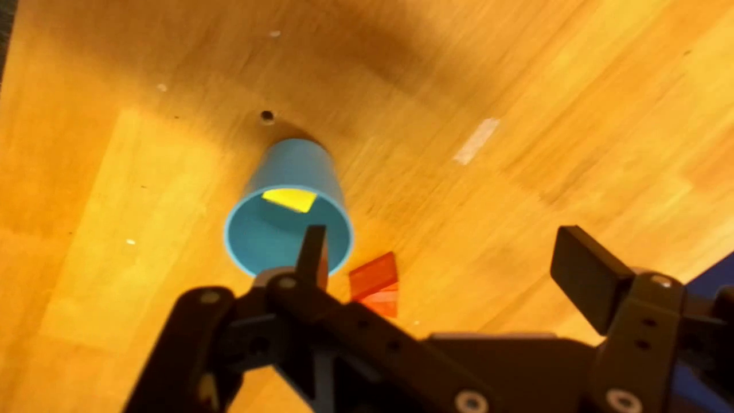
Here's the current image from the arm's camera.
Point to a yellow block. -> [291, 199]
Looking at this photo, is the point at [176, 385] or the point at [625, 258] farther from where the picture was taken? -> I'd go with the point at [625, 258].
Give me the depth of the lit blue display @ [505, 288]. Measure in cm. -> I can't tell, because I don't see any lit blue display.
